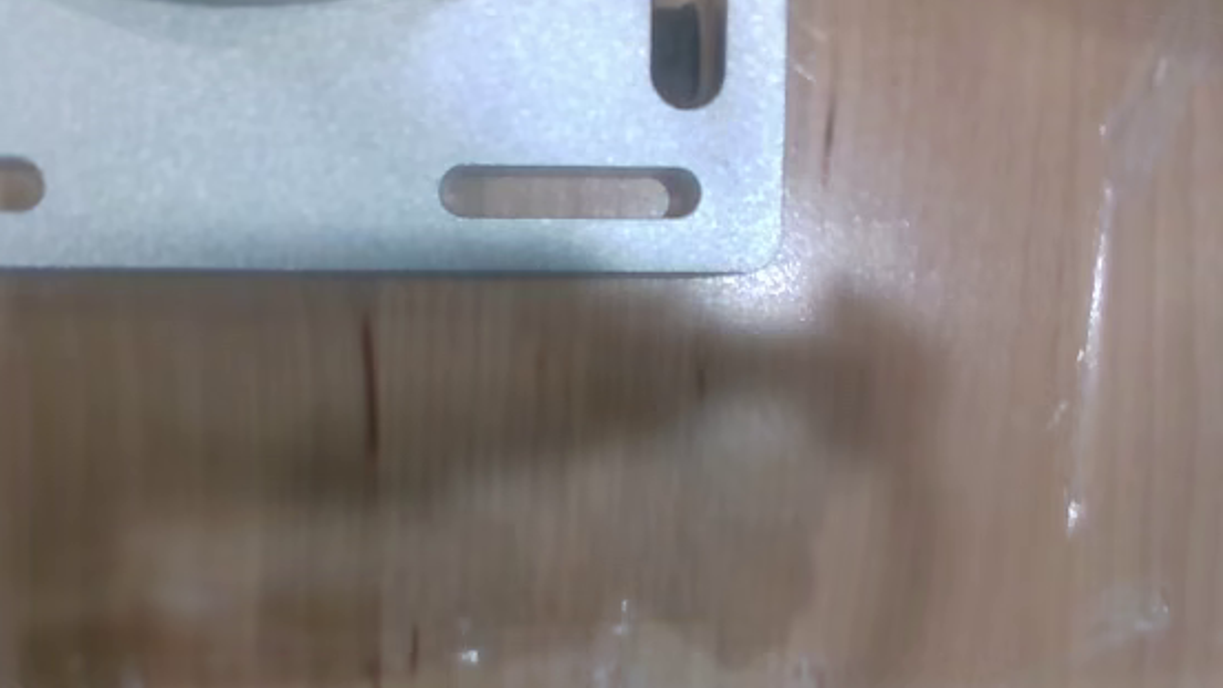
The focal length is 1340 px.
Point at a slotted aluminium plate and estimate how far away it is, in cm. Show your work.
Location: (293, 122)
Edge pixels: (297, 7), (297, 266)
Size in pixels = 266 - 7 = 259 px
True size ~ 2.9 cm
Distance from the camera = focal length * true size / size in pixels = 1340 * 2.9 / 259 = 15.0 cm
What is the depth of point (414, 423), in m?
0.169
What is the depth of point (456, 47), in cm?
15.9
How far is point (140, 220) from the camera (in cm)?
15.9
